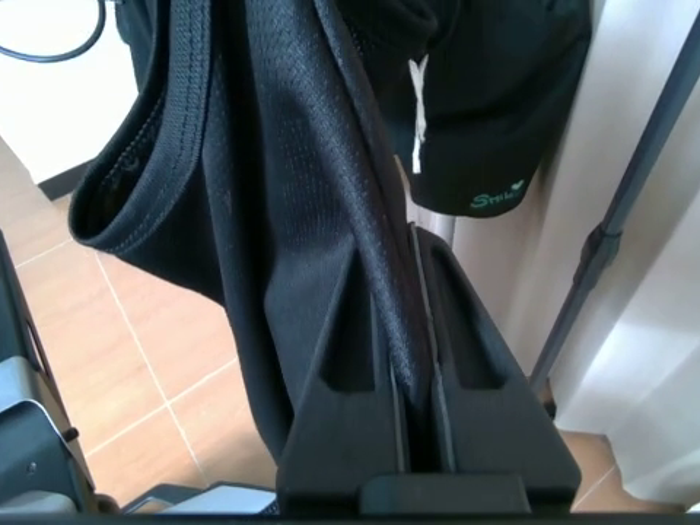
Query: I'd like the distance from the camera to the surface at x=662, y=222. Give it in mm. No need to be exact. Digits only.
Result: 611
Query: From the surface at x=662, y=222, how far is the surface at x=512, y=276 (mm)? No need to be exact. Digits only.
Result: 416
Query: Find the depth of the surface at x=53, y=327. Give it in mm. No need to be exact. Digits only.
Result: 1399
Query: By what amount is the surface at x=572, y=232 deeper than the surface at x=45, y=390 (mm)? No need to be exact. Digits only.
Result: 379
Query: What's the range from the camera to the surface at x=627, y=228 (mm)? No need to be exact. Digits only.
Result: 687
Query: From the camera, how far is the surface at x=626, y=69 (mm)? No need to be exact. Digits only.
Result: 567
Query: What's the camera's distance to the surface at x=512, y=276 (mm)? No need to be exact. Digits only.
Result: 1014
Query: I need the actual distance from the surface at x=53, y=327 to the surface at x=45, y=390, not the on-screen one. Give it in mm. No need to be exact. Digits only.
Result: 1168
